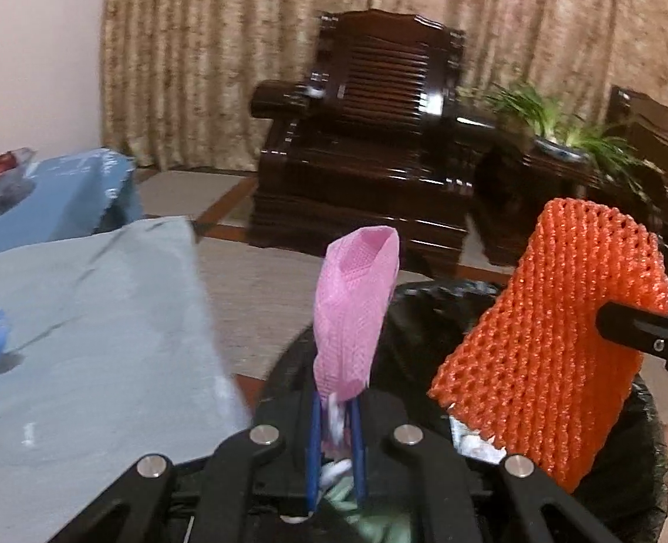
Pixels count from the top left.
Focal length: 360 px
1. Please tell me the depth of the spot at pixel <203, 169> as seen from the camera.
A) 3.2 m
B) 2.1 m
B
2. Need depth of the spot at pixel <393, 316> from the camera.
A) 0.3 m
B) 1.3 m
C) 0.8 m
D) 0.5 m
A
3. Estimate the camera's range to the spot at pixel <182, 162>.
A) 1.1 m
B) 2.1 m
B
